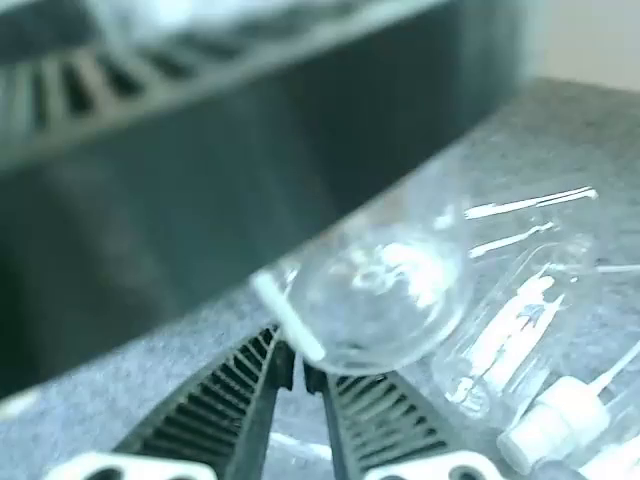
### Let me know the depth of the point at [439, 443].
Approximately 81 millimeters.

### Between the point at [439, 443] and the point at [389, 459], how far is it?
Approximately 10 millimeters.

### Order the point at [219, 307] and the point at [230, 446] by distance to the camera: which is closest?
The point at [230, 446].

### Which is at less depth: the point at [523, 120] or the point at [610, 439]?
The point at [610, 439].

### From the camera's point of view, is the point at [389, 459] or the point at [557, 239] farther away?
The point at [557, 239].

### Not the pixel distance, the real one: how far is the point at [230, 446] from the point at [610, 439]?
Approximately 184 millimeters.

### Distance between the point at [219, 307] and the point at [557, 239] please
Approximately 213 millimeters.

